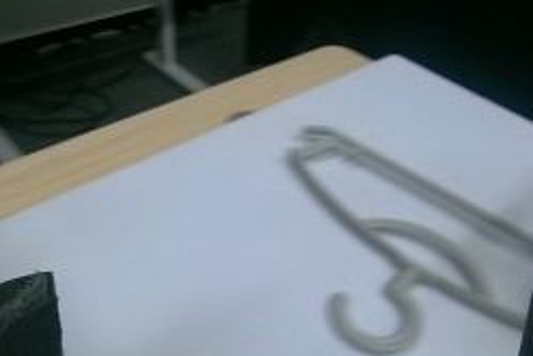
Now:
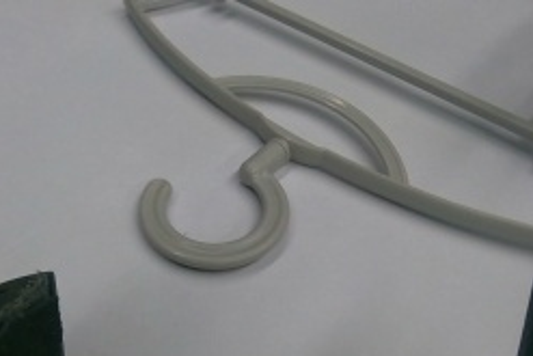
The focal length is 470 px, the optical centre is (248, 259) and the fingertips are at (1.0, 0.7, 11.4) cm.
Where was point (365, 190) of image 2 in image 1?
[468, 304]
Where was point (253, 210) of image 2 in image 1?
[398, 314]
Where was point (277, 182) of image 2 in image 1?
[412, 297]
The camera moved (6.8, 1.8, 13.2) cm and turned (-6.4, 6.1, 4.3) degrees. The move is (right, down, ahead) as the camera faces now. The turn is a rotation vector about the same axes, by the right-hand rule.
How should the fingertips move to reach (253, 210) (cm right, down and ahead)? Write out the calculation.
Same point in image 1: (398, 314)
Lens distortion: small
Without the rotation = (398, 314) rotated by (6.4, -6.1, -4.3) degrees = (345, 251)
Disparity in x = 345 - 253 = 92 px
Pixels from centre = 345 - 248 = 97 px
Depth = (focal length * move right - pixels from centre * move ahead) / disparity = (470 * 6.8 - 97 * 13.2) / 92 = (3196 - 1280.4) / 92 = 1915.6 / 92 = 20.8 cm
Right of the camera = (x - centre x) * depth / focal length = (253 - 248) * 20.8 / 470 = 0.2 cm
Down from the camera = (y - centre y) * depth / focal length = (210 - 259) * 20.8 / 470 = -2.2 cm
From the fingertips = (right, down, depth) - fingertips = (0.2, -2.2, 20.8) - (1.0, 0.7, 11.4) = (-0.8, -2.9, 9.4) cm
Between the fingers? no
